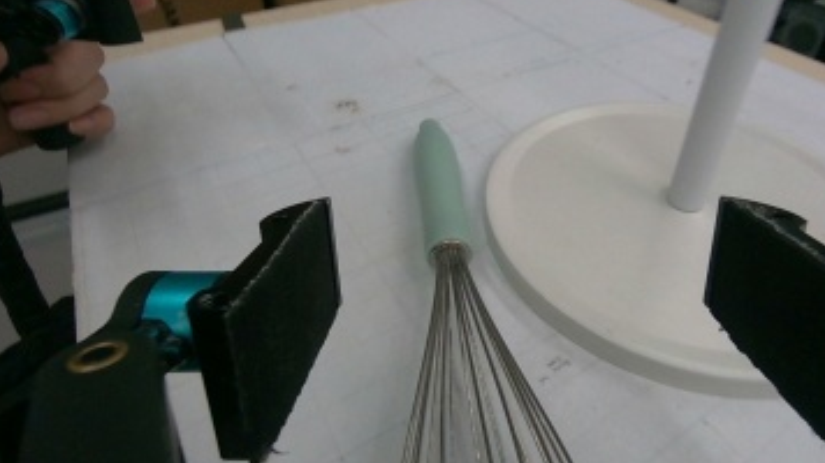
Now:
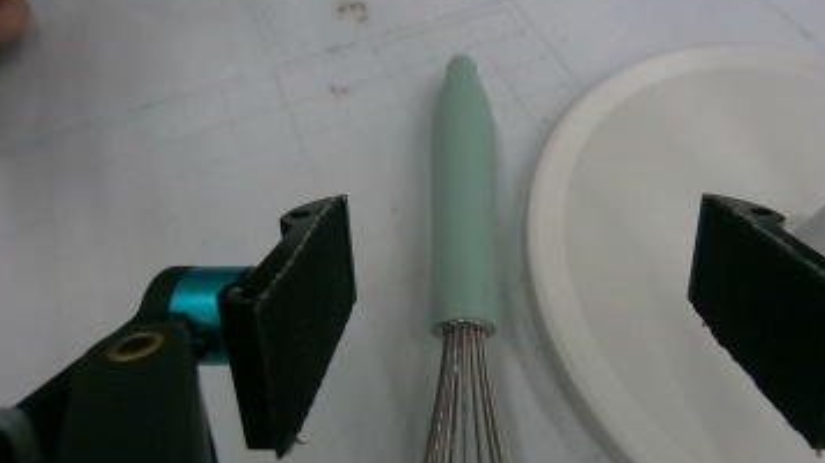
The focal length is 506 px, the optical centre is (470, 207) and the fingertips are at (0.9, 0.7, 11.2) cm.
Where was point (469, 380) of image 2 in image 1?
[458, 286]
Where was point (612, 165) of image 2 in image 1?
[541, 171]
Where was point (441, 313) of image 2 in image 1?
[432, 241]
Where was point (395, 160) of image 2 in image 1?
[387, 185]
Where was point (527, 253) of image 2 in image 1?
[489, 227]
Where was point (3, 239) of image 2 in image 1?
[100, 252]
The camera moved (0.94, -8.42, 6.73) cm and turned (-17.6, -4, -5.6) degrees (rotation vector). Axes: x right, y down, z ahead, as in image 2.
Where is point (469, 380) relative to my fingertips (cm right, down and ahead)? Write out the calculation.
In image 1: (458, 286)
Lens distortion: small
Corrected for the turn = (458, 286) rotated by (17.6, 4, 5.6) degrees = (494, 130)
Disparity in y = 130 − 380 = -250 px
Pixels from centre = 130 − 207 = -77 px
Depth = (focal length × move down − pixels from centre × move ahead) ÷ disparity = (506 × (-8.42) − (-77) × 6.73) ÷ (-250) = (-4260.52 − (-518.21)) ÷ (-250) = -3742.31 ÷ (-250) = 15.0 cm
Right of the camera = (x − centre x) × depth ÷ focal length = (469 − 470) × 15.0 ÷ 506 = 0.0 cm
Down from the camera = (y − centre y) × depth ÷ focal length = (380 − 207) × 15.0 ÷ 506 = 5.1 cm
Offset = (right, down, depth) − fingertips = (0.0, 5.1, 15.0) − (0.9, 0.7, 11.2) = (-0.9, 4.4, 3.8) cm
Would the fingertips close on that exact spot? no
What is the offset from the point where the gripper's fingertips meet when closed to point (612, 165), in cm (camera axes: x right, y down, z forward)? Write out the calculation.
In image 1: (541, 171)
Lens distortion: small
Corrected for the turn = (541, 171) rotated by (17.6, 4, 5.6) degrees = (596, 14)
Disparity in y = 14 − 165 = -151 px
Pixels from centre = 14 − 207 = -193 px
Depth = (focal length × move down − pixels from centre × move ahead) ÷ disparity = (506 × (-8.42) − (-193) × 6.73) ÷ (-151) = (-4260.52 − (-1298.89)) ÷ (-151) = -2961.63 ÷ (-151) = 19.6 cm
Right of the camera = (x − centre x) × depth ÷ focal length = (612 − 470) × 19.6 ÷ 506 = 5.5 cm
Down from the camera = (y − centre y) × depth ÷ focal length = (165 − 207) × 19.6 ÷ 506 = -1.6 cm
Offset = (right, down, depth) − fingertips = (5.5, -1.6, 19.6) − (0.9, 0.7, 11.2) = (4.6, -2.3, 8.4) cm
Would the fingertips close on that exact spot? no
